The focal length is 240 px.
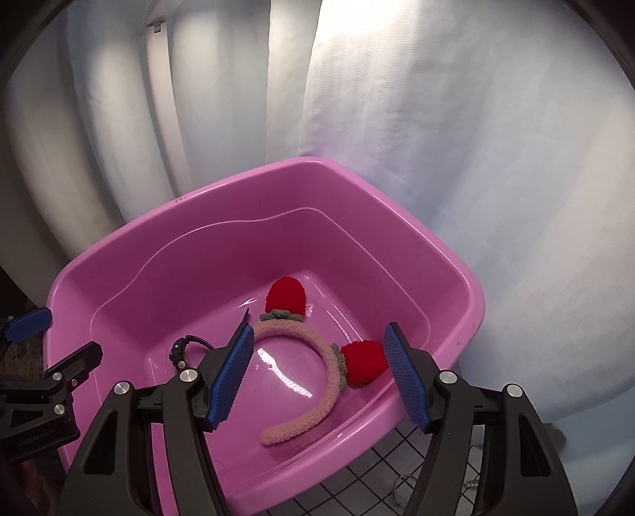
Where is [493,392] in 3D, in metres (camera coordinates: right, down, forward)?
(0.066, 0.046, 0.066)

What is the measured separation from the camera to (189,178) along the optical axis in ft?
1.100

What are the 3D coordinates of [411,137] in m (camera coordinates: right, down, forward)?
(0.079, -0.112, 0.174)

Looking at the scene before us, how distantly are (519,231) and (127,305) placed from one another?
42.0cm

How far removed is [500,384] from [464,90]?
260 millimetres

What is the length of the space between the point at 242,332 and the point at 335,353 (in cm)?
20.0

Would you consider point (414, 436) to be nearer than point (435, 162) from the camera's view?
No

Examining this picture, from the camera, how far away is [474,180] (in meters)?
0.180

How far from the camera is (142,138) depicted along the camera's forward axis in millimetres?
244

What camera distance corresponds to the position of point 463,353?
0.241 m

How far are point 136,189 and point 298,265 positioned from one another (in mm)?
279

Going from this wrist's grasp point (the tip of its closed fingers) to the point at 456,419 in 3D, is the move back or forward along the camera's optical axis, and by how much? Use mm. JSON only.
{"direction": "back", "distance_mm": 75}

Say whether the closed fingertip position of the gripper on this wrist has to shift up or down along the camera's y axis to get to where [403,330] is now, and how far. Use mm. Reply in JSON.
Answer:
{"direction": "down", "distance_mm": 29}

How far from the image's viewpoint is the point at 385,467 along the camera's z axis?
0.727 ft

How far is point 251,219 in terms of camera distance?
273 mm

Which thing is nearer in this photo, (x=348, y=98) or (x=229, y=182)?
(x=348, y=98)

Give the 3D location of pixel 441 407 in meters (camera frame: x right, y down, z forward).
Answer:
(0.041, 0.045, 0.064)

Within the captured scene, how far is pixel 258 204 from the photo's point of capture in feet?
0.872

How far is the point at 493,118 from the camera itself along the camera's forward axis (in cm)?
13.1

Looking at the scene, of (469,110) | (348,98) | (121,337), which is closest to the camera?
(469,110)

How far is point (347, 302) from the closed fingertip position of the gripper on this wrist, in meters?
0.208

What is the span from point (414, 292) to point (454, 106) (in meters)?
0.173

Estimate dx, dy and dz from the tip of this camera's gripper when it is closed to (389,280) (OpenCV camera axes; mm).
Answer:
(73, -26, 119)

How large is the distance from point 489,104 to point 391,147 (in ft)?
0.333

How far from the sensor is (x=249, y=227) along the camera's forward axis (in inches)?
11.02

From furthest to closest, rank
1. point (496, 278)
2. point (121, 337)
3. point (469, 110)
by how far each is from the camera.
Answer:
point (121, 337) → point (496, 278) → point (469, 110)

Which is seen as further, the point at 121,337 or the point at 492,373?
the point at 121,337
